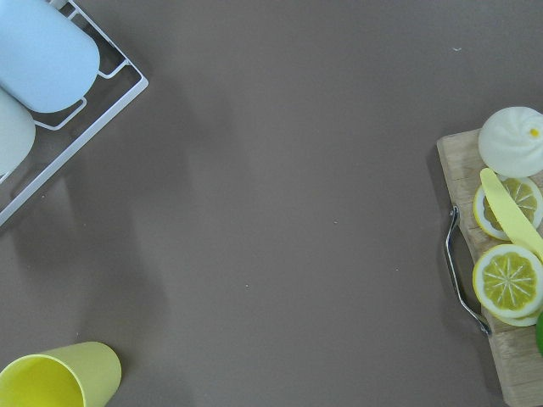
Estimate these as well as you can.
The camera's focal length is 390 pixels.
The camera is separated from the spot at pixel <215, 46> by 39.2cm.
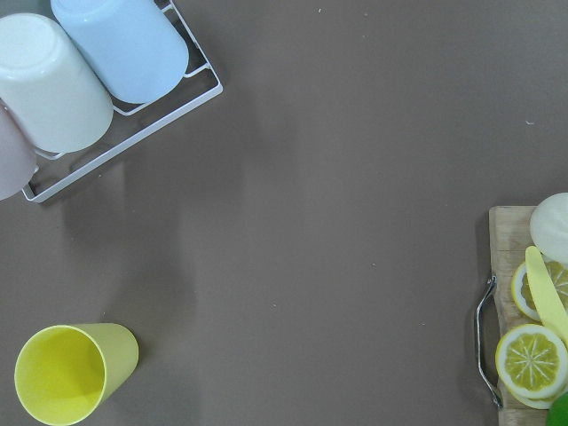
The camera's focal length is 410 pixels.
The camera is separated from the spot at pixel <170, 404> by 38.5cm.
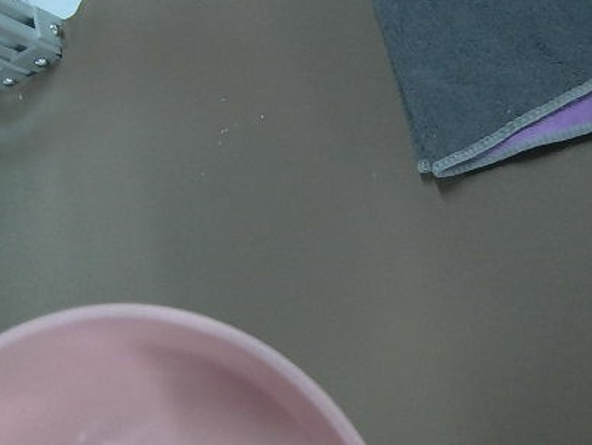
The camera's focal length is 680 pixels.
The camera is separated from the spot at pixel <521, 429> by 32.1cm.
